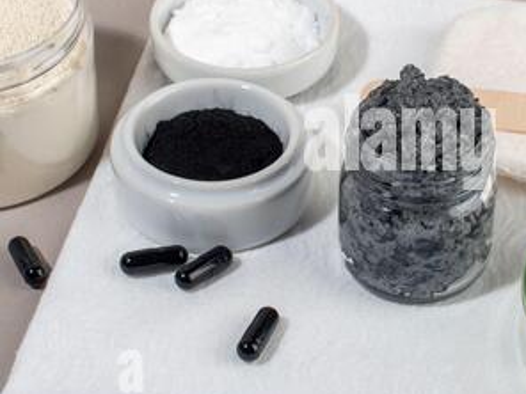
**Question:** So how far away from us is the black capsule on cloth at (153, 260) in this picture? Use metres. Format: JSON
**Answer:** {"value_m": 0.740}

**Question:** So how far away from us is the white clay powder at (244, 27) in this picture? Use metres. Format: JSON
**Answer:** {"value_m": 0.813}

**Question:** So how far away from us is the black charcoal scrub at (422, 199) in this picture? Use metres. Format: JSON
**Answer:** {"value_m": 0.710}

